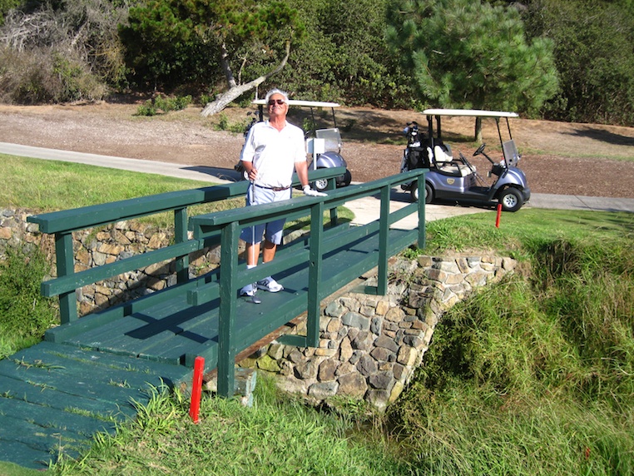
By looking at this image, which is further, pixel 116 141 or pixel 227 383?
pixel 116 141

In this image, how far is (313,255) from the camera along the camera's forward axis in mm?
5760

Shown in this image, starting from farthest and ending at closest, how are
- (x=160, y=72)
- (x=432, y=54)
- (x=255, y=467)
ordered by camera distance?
(x=160, y=72), (x=432, y=54), (x=255, y=467)

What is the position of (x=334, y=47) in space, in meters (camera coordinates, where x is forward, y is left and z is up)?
(30.31, -0.76, 8.08)

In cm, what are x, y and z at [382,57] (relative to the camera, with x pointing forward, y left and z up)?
(3031, -277, 767)

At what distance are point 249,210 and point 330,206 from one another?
7.46 ft

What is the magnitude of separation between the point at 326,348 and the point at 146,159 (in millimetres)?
11331

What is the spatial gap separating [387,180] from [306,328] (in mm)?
2054

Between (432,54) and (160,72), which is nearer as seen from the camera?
(432,54)

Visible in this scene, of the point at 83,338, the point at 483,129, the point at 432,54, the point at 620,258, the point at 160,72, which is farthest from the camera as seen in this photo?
the point at 160,72

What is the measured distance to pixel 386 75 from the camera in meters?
29.8

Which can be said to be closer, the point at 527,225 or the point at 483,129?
the point at 527,225

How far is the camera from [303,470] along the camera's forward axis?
14.8 feet

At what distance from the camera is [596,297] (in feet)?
27.4

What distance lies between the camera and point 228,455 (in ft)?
13.9

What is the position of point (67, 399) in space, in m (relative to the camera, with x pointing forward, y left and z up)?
(4.41, 1.52, -0.99)

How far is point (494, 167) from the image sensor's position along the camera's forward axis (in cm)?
1192

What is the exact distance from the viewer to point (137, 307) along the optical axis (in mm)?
5993

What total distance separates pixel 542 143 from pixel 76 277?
20162mm

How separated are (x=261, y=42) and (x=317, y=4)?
6352 mm

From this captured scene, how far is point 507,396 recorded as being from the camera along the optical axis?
299 inches

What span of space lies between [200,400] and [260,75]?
24.9 m

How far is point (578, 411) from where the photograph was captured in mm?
6862
